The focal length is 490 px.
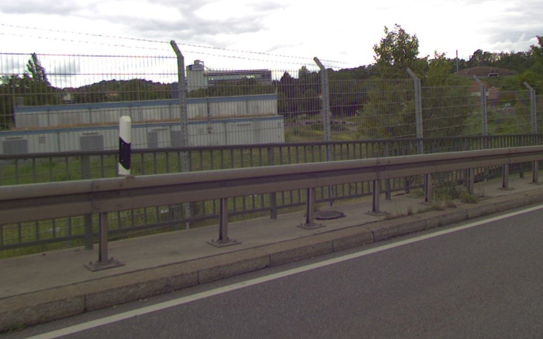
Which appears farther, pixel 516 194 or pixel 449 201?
pixel 516 194

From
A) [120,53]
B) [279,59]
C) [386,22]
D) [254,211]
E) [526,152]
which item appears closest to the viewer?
[120,53]

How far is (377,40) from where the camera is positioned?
11961 millimetres

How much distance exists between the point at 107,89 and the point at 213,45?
1.63 meters

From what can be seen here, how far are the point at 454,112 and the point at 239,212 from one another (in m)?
13.8

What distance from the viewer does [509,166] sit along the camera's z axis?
37.0 ft

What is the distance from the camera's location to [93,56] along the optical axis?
5.53 m

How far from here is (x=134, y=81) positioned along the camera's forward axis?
19.3 feet

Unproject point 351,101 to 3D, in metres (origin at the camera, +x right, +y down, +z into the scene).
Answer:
(1.34, -1.09, 8.08)

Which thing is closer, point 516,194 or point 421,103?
point 516,194

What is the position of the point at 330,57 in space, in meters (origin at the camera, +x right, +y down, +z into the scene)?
(0.96, -1.75, 7.93)

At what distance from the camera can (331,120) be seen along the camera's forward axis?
776 cm

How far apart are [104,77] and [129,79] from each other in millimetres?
292

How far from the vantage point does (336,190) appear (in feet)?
25.6

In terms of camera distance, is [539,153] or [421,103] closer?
[539,153]

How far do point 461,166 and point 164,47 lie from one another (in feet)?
17.5

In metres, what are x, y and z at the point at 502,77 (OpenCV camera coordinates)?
(5.57, -2.11, 11.58)

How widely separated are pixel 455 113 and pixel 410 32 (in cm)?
282

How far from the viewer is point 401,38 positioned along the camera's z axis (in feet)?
38.9

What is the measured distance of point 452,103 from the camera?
12235 mm

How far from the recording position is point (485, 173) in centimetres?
1042

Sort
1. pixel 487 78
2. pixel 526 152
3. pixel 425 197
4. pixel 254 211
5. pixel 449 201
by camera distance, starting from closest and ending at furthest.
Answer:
pixel 449 201 → pixel 425 197 → pixel 526 152 → pixel 487 78 → pixel 254 211

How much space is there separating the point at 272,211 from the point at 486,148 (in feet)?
49.4
